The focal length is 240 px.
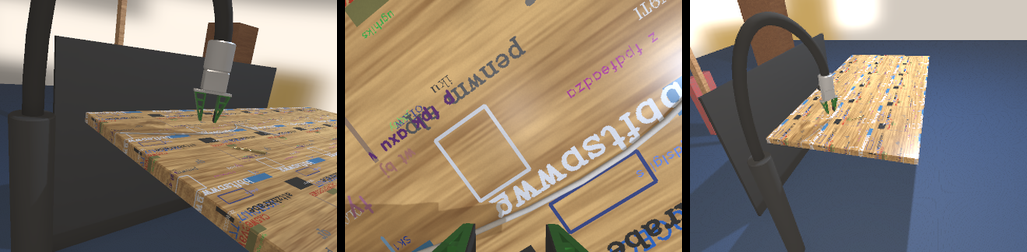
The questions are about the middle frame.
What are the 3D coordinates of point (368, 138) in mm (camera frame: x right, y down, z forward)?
(-83, 7, 133)

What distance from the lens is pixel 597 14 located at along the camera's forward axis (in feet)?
0.41

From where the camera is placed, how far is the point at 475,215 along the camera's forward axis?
0.14 metres

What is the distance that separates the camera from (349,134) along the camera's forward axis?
0.13m

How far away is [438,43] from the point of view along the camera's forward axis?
126 millimetres

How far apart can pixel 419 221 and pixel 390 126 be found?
5.9 cm

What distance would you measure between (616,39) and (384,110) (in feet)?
0.43

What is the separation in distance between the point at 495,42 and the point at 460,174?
0.07m

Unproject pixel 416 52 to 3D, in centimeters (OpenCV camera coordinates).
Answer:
(-5.2, -3.9, 12.7)

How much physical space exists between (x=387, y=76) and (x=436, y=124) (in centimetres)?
3.7

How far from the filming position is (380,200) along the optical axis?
13.7 cm

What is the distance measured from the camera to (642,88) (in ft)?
0.42

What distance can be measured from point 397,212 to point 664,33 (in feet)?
0.58

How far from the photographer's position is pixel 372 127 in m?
0.13

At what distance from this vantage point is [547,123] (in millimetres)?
131

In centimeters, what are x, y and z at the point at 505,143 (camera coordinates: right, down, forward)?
(-0.5, 1.0, 13.3)

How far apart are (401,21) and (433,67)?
2.9 cm

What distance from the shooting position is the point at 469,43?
126mm
